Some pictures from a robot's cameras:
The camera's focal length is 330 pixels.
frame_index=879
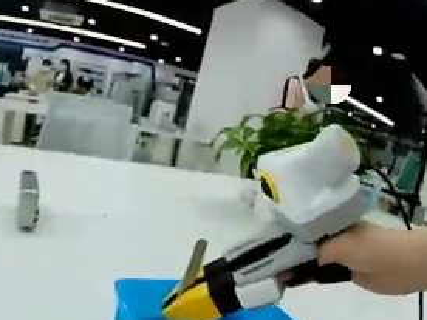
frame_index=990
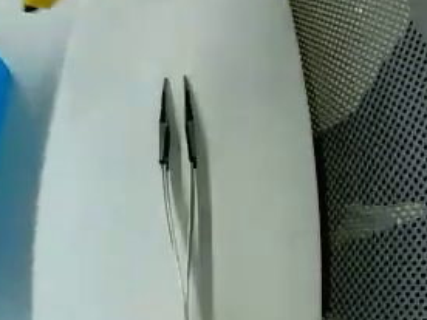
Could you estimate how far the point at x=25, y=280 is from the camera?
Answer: Approximately 0.12 metres.
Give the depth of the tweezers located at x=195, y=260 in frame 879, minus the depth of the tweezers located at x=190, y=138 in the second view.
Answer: 0.12 metres.
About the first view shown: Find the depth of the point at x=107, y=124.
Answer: Approximately 1.69 metres.
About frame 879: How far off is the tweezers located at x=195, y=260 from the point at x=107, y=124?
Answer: Approximately 1.56 metres.
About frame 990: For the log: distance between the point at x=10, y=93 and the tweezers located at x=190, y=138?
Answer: Approximately 0.10 metres.
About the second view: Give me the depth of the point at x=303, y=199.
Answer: Approximately 0.14 metres.
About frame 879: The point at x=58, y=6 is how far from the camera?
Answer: Approximately 4.39 metres.
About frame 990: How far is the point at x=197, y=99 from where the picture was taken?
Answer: Approximately 0.15 metres.
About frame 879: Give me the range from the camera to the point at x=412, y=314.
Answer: Approximately 0.47 metres.
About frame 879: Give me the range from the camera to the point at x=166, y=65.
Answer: Approximately 5.01 metres.
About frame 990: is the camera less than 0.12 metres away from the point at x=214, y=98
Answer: No.
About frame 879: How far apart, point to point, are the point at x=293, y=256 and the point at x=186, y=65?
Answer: Approximately 5.15 metres.
